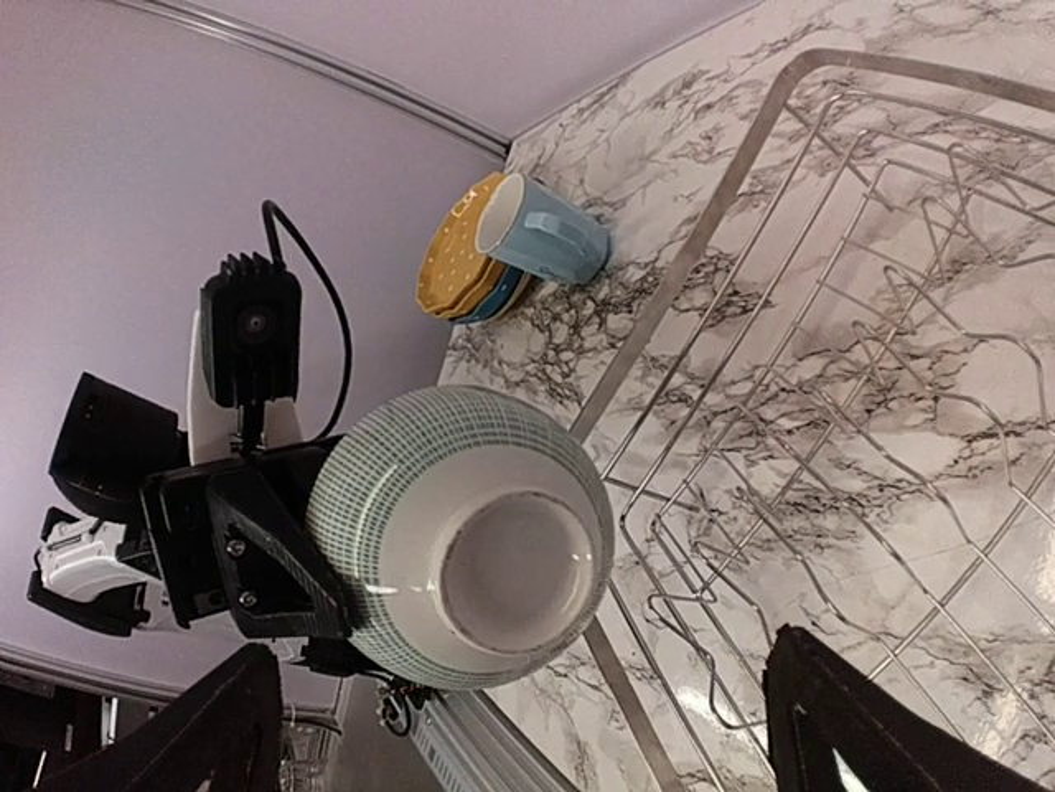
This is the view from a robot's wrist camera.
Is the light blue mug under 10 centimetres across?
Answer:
yes
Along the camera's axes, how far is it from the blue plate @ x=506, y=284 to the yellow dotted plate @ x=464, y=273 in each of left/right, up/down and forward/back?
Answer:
left: 5.1 centimetres, up: 2.3 centimetres, forward: 4.5 centimetres
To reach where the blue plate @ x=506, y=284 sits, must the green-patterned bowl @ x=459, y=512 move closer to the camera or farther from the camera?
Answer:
farther
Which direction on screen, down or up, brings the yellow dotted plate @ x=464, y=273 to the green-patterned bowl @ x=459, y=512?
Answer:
down
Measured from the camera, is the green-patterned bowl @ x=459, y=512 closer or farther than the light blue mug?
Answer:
closer
